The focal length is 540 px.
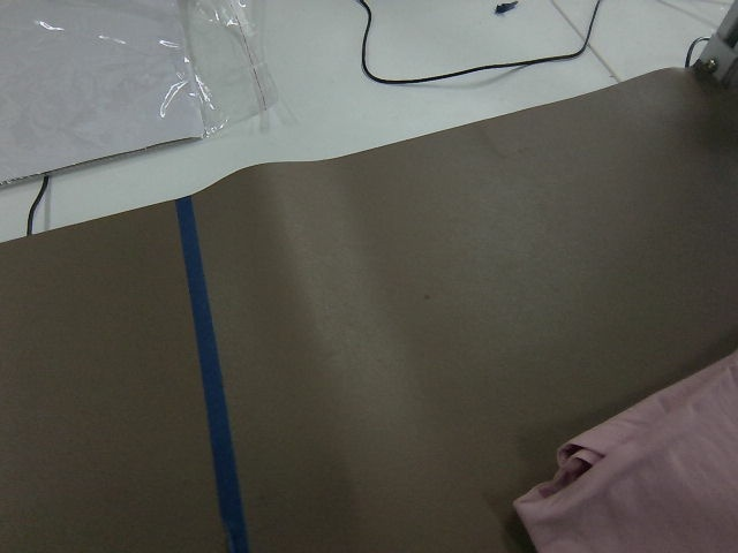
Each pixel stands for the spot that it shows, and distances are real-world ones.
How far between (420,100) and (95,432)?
0.408 meters

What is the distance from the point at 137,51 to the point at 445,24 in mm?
332

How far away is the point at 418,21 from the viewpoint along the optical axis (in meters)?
0.590

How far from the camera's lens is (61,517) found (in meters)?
0.244

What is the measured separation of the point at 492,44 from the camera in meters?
0.568

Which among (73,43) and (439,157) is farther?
(73,43)

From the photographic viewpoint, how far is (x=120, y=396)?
27.3 centimetres

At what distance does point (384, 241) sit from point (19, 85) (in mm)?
471

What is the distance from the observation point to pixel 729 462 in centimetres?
24.6

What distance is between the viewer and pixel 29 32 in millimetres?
592

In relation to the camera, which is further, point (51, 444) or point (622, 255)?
point (622, 255)

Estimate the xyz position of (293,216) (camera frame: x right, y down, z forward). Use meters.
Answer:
(-0.046, -0.039, 0.327)

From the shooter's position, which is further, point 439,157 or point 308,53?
point 308,53

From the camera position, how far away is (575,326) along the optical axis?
0.284 meters

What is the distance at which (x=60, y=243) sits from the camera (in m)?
0.323

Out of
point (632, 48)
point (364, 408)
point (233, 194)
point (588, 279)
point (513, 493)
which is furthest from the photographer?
point (632, 48)

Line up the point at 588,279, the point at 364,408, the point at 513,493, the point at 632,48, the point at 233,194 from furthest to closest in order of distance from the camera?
the point at 632,48
the point at 233,194
the point at 588,279
the point at 364,408
the point at 513,493

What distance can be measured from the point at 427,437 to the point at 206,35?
0.517 metres

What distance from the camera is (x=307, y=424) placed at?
0.263 meters

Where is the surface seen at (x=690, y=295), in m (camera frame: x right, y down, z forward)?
(0.174, 0.009, 0.291)

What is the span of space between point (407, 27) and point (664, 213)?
0.381 meters

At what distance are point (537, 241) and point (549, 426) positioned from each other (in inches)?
4.28

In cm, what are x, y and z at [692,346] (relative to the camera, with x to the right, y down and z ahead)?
(16.6, 3.4, 27.6)
